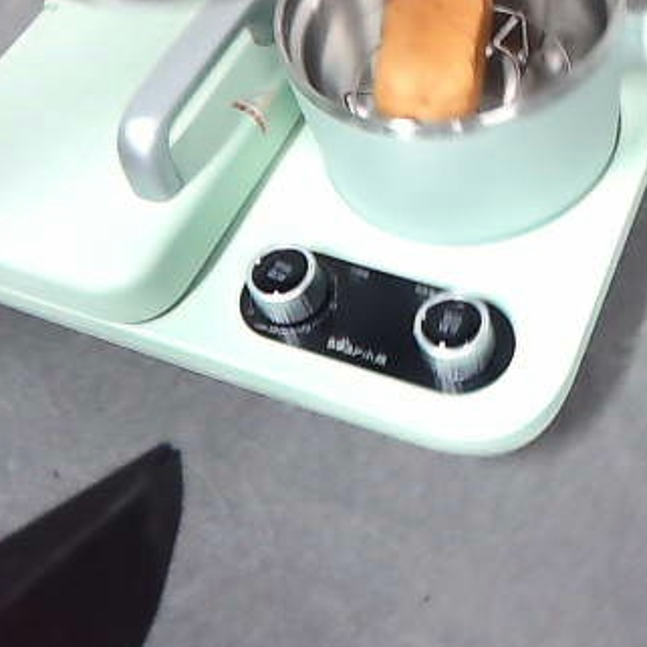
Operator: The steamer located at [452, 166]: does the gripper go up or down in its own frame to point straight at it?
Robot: down
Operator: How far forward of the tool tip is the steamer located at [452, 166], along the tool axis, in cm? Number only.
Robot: 26.5
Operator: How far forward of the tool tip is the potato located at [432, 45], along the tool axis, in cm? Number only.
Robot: 29.6
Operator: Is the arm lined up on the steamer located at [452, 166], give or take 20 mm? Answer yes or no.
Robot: No.
